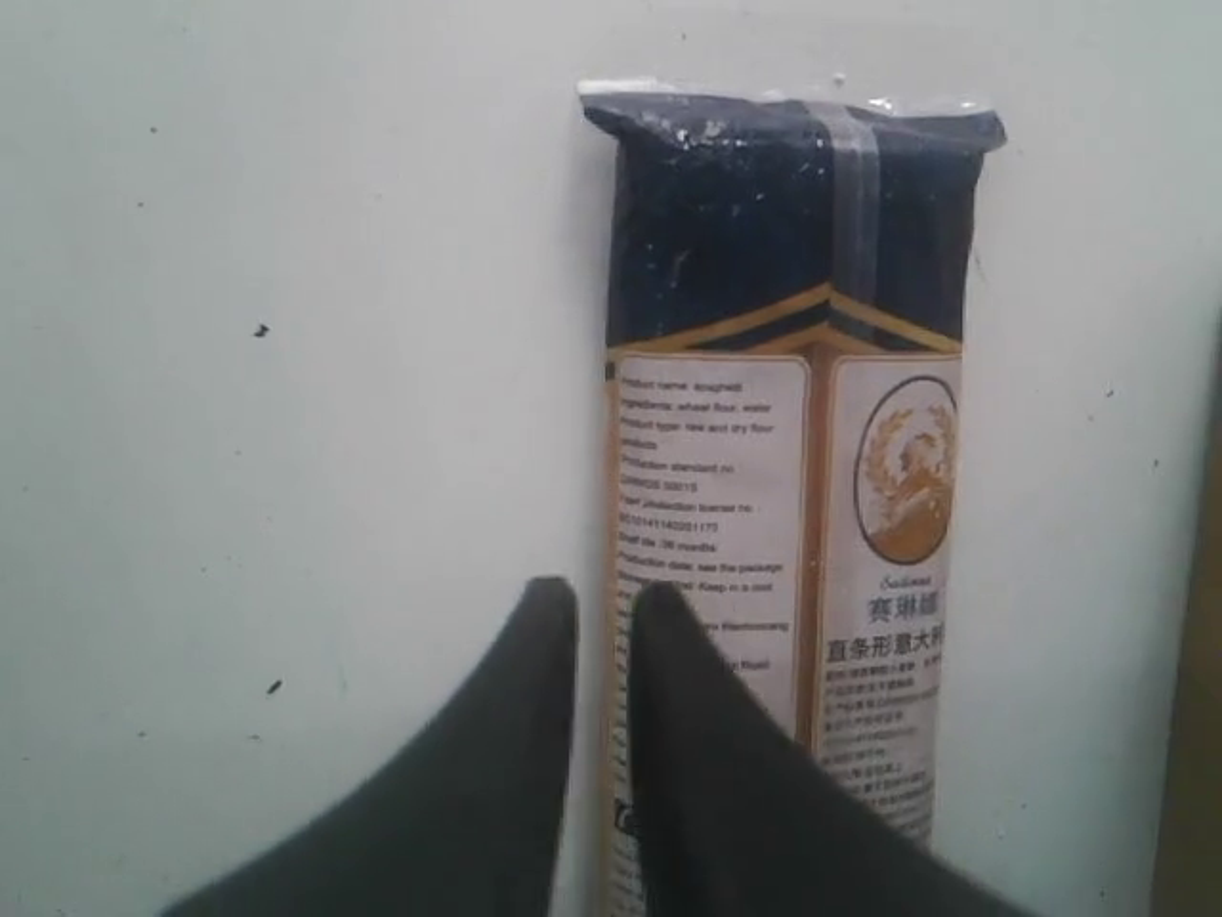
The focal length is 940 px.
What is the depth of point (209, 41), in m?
0.208
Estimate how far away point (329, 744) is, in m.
0.227
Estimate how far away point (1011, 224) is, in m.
0.244
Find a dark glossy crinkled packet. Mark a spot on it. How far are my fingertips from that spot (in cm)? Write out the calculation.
Where the fingertips would meet: at (605, 667), depth ≈ 12.0 cm
Dark glossy crinkled packet: at (791, 243), depth ≈ 19.8 cm
Ahead = object depth - fingertip depth = 19.8 - 12.0 = 7.8 cm
Right of the fingertips ≈ 3.9 cm
Down from the fingertips ≈ -6.8 cm
Distance = √(ahead² + right² + down²) = √(7.8² + 3.9² + (-6.8)²) = 11.1 cm
